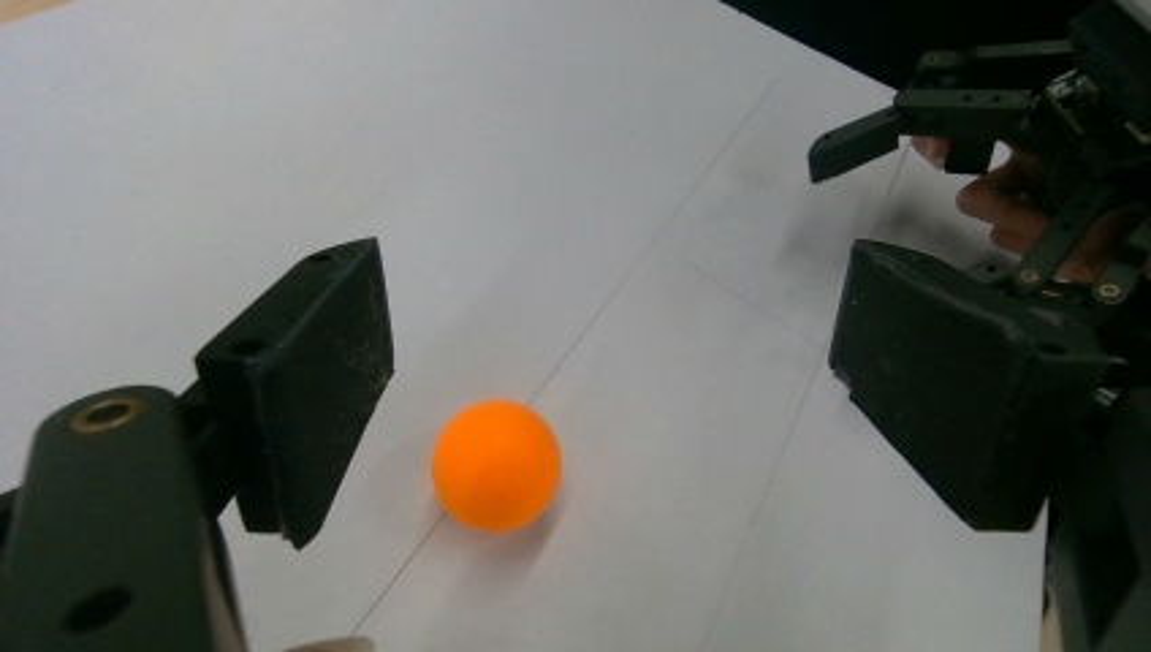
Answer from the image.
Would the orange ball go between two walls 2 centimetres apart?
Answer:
Nope.
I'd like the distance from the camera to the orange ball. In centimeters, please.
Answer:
Around 16.7 centimetres.
